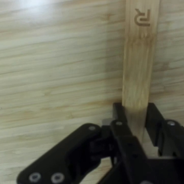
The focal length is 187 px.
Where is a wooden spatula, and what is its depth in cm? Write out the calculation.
Location: (139, 63)
Edges: (123, 69), (151, 72)
Span in the image = √((151 - 123)² + (72 - 69)²) = 28 px
Actual span ≈ 2.2 cm
Depth = focal length · actual span / span in the image = 187 · 2.2 / 28 = 14.7 cm
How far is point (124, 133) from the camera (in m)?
0.12
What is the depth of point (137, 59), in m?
0.14
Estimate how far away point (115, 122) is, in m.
0.13
